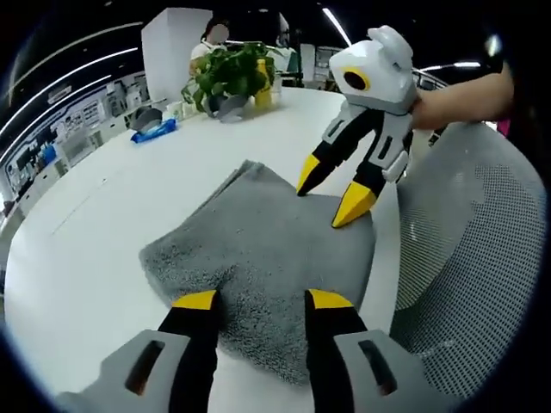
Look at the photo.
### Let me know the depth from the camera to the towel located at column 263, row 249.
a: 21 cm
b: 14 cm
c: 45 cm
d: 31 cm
b

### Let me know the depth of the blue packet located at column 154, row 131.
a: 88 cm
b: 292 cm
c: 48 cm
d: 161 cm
c

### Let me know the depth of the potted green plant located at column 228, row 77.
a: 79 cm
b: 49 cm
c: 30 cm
b

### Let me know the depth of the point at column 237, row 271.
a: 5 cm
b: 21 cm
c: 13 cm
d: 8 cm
c

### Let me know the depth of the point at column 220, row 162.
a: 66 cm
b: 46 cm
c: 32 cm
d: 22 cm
c

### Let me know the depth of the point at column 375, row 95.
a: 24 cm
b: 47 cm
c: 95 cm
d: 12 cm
d

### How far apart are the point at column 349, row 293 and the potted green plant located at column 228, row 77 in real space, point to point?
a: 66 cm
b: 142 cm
a

